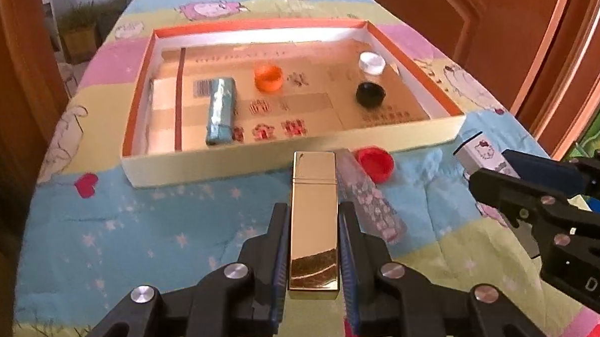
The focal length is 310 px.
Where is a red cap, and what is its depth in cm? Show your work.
Position in the image: (374, 163)
Edge pixels: (366, 147), (389, 179)
Size in pixels = √((389 − 366)² + (179 − 147)²) = 39 px
Physical size ≈ 3.3 cm
Depth = focal length × physical size / size in pixels = 310 × 3.3 / 39 = 26.2 cm
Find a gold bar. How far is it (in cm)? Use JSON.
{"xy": [314, 223], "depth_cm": 10.8}
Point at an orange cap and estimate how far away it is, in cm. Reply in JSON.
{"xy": [268, 78], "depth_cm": 30.9}
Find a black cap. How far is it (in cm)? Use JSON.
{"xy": [371, 94], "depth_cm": 30.7}
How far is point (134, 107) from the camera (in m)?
0.230
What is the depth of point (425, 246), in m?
0.198
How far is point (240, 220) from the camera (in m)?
0.199
